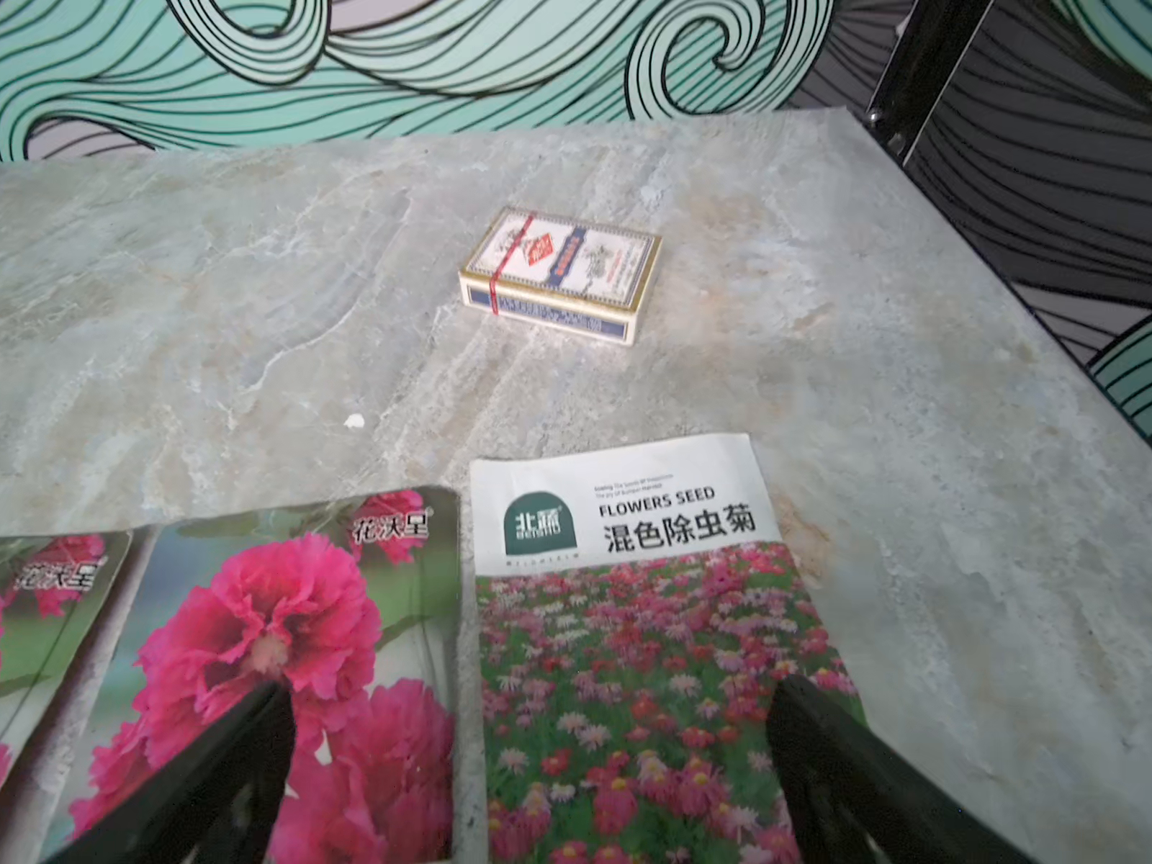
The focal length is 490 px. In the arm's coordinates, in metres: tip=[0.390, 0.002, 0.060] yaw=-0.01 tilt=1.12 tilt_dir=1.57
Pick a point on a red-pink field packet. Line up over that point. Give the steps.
Red-pink field packet: at (638, 636)
Going straight down, the gripper lands at: (521, 745)
Error right in the image ≈ 0.038 m
Error up in the image ≈ 0.029 m
Image right, in the arm's axes = (cos(yaw), sin(yaw)) = (cos(-0.01), sin(-0.01)) = (1.000, -0.010)
Image up, in the arm's axes = (-sin(yaw), cos(yaw)) = (0.010, 1.000)
Move = error right · image right + error up · image up = 0.038 · (1.000, -0.010) + 0.029 · (0.010, 1.000) = (0.038, 0.029) m
Goal = tip + move = (0.390, 0.002) + (0.038, 0.029) = (0.428, 0.031) m
Length of the move = √(0.038² + 0.029²) = 0.048 m
Lined up already (within 0.02 m)? 0.048 ≥ 0.02, so no
